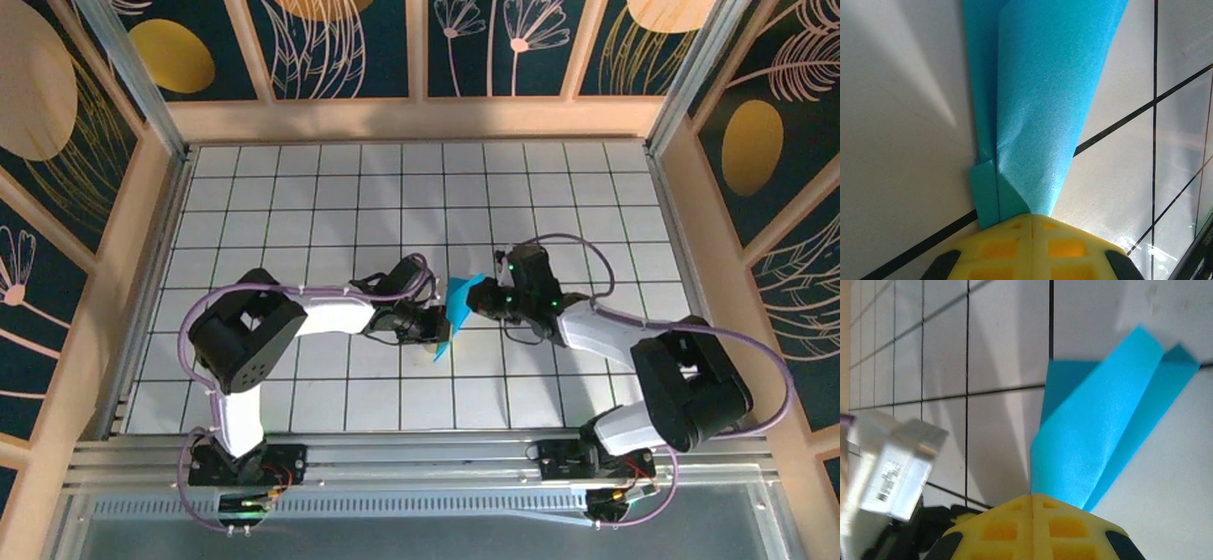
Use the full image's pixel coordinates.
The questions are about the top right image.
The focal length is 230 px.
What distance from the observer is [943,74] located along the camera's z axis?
0.063 metres

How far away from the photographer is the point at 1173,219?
0.207 m

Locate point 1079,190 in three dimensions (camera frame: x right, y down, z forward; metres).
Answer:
(0.026, 0.024, 0.112)

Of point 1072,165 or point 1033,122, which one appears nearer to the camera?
point 1033,122

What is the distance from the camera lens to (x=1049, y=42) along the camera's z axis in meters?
0.071

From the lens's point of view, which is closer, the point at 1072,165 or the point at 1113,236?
the point at 1072,165

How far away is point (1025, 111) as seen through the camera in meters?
0.075

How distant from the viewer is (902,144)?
0.061m

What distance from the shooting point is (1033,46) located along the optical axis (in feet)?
0.227

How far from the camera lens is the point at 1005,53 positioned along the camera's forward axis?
67mm

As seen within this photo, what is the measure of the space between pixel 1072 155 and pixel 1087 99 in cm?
2.4

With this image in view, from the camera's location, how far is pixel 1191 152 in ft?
0.652

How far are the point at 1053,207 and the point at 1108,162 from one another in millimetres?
45

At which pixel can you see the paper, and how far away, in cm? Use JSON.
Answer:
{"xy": [1044, 117], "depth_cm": 7.9}

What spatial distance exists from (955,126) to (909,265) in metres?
0.044

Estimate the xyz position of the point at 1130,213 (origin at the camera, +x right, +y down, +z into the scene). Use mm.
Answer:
(69, 47, 151)

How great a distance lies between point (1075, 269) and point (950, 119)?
0.175ft

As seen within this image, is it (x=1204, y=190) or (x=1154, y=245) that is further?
(x=1204, y=190)
